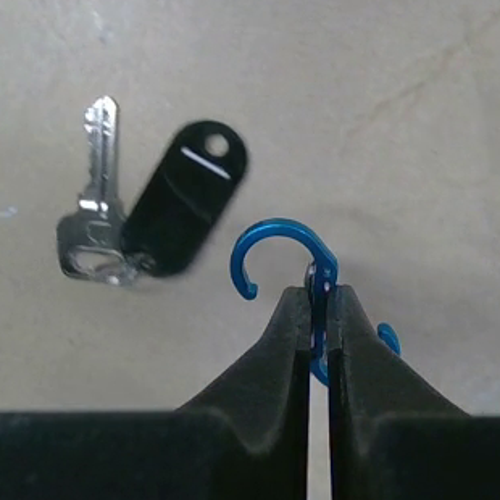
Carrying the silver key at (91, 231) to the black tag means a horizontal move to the right in the frame.
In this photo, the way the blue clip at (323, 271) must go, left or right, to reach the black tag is left.
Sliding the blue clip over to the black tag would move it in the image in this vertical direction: up.
